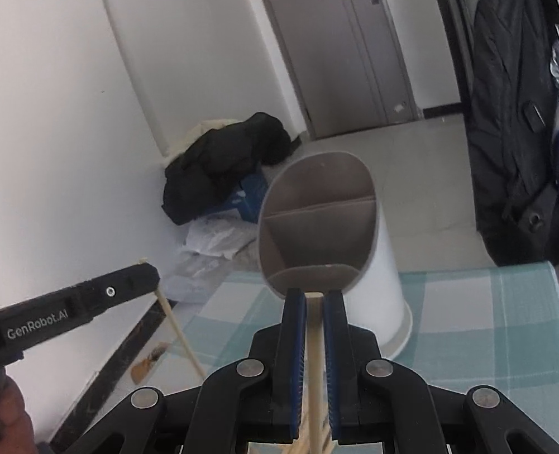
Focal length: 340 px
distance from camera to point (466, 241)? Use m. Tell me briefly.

From the lens, point (466, 241) is about 0.996m away.

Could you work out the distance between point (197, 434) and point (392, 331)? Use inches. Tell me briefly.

The estimated distance from point (392, 331) to point (197, 434) is 10.4in.

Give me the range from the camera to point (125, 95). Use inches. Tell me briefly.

The camera sees point (125, 95) at a depth of 46.6in.

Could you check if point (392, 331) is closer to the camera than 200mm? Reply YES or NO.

NO

